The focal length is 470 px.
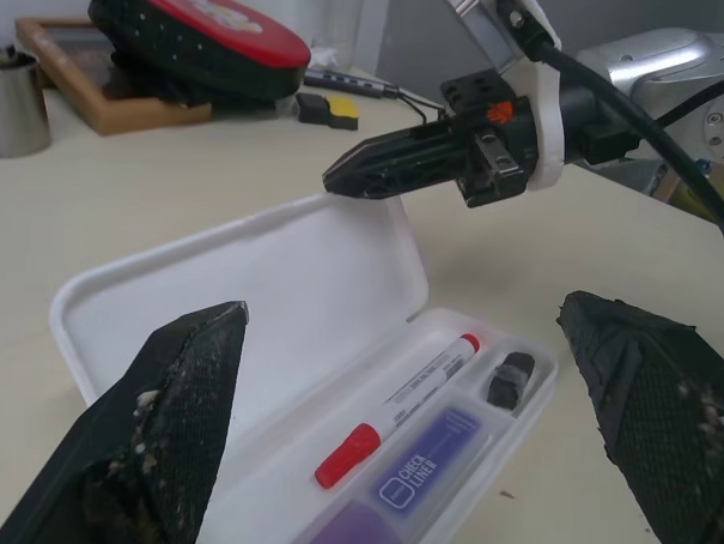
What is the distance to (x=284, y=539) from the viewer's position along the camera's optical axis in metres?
0.192

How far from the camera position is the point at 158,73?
483 millimetres

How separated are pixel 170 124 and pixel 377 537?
46.2 cm

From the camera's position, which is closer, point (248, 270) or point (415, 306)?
point (248, 270)

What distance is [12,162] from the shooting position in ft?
1.323

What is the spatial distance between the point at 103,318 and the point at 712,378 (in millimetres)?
190

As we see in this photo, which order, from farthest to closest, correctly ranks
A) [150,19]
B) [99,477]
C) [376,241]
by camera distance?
[150,19], [376,241], [99,477]

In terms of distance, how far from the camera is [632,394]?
0.076 m

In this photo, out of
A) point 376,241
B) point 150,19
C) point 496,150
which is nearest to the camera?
point 496,150

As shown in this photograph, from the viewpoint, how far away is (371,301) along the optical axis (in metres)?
0.290

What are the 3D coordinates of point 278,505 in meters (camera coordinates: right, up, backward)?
(-0.036, -0.101, -0.203)

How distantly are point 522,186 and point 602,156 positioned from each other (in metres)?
0.051

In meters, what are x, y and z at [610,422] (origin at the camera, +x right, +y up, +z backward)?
(0.044, -0.027, -0.083)

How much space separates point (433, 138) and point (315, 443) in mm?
162

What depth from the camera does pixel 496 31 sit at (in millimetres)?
189

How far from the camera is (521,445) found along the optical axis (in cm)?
24.8

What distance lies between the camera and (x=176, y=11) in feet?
1.464

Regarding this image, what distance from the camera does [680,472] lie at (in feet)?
0.214

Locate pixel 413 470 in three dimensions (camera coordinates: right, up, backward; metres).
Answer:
(0.025, -0.095, -0.224)

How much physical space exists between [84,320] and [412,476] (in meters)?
0.156

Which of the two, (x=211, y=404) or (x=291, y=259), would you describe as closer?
(x=211, y=404)

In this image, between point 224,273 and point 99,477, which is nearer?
point 99,477

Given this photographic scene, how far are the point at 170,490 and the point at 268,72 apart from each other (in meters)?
0.523
